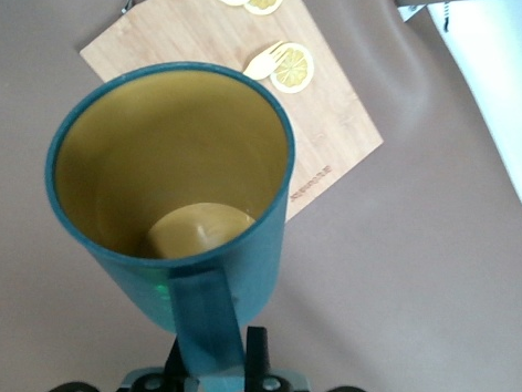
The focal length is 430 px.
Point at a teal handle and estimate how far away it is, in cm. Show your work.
Location: (209, 339)
Edges: (179, 340), (238, 327)
Apparent span = √((238 - 179)² + (340 - 327)²) = 60 px
Actual span ≈ 1.7 cm
Distance from the camera = focal length × actual span / apparent span = 430 × 1.7 / 60 = 12.2 cm
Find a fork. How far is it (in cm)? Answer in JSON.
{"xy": [269, 59], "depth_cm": 51.2}
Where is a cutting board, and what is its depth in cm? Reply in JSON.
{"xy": [183, 23], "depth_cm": 47.8}
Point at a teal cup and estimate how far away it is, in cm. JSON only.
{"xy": [170, 164], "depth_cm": 19.8}
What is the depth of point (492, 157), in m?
0.68
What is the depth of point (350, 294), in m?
0.70
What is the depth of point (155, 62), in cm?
48.7
